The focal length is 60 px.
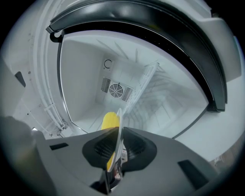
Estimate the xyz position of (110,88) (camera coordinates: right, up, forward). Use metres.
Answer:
(-0.059, 0.059, 0.331)

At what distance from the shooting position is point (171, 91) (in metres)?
0.226

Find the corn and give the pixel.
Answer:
[109, 120]

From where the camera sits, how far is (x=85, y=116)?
1.020 ft

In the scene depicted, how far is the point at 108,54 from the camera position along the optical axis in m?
0.245

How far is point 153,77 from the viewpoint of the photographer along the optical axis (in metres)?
0.258

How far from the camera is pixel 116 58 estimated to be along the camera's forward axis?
0.819 ft

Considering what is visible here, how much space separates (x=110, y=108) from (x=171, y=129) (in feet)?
1.209

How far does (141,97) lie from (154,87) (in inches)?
3.48

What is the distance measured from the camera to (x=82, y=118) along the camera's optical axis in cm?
29.7

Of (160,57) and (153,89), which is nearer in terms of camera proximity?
(160,57)

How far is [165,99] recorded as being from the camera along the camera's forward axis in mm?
247

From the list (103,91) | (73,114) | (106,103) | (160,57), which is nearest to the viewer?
(160,57)

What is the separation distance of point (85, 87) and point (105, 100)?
0.167 metres

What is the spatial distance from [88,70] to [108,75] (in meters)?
0.113

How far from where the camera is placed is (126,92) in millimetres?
328

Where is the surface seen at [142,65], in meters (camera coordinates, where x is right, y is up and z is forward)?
(0.092, 0.144, 0.224)

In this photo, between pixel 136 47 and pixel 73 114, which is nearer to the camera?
pixel 136 47
